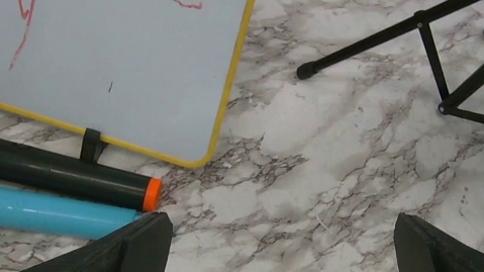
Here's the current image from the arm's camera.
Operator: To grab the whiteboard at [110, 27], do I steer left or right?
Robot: Left
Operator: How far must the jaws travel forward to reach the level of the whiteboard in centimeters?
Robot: 22.3 cm
